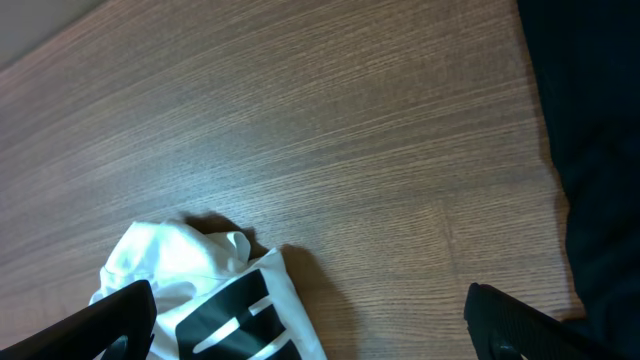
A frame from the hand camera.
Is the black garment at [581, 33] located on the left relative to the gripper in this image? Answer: no
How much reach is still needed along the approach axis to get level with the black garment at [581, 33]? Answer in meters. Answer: That'd be 0.151 m.
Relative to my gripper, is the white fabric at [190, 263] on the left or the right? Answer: Left, I think.
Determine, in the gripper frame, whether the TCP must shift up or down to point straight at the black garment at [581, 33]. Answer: It's up.
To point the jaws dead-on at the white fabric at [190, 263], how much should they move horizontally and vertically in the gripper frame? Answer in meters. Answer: It's 0.109 m to the left and 0.109 m down.
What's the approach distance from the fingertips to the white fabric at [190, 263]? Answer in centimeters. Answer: 14.8 cm more.
